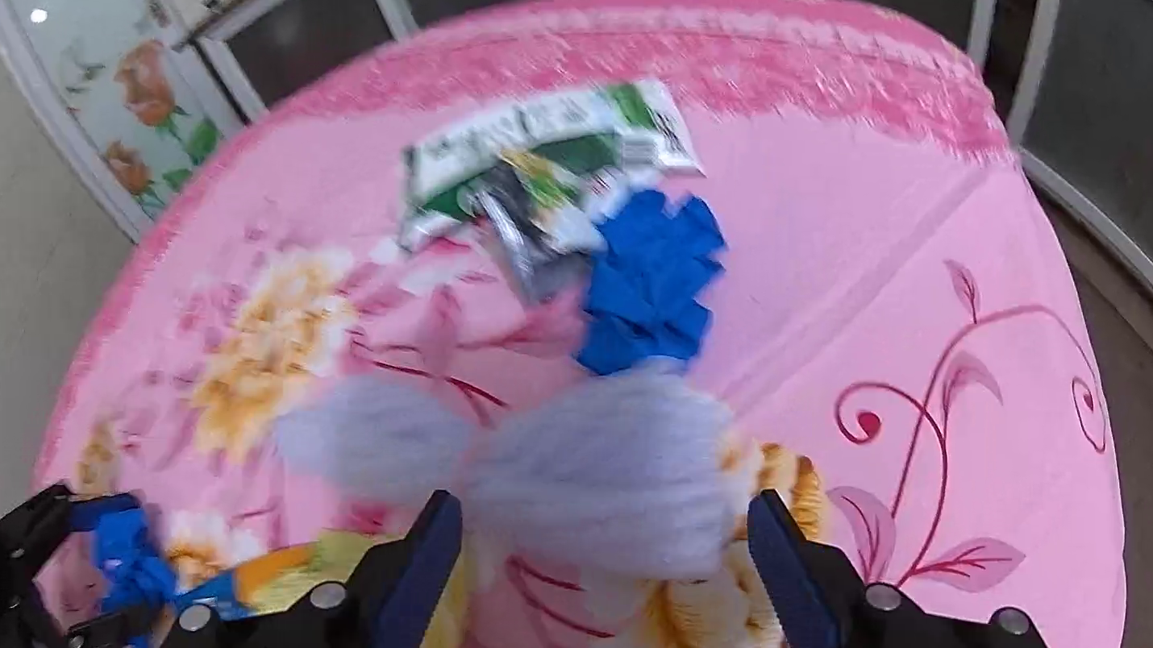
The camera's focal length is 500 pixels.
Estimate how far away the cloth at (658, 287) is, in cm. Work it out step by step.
Actual size ≈ 3.7 cm
Edge pixels: (591, 275), (696, 295)
Size in pixels = √((696 - 591)² + (295 - 275)²) = 107 px
Distance = focal length × actual size / size in pixels = 500 × 3.7 / 107 = 17.3 cm
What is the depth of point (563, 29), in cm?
36.5
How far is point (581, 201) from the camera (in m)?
0.190
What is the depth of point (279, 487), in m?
0.183
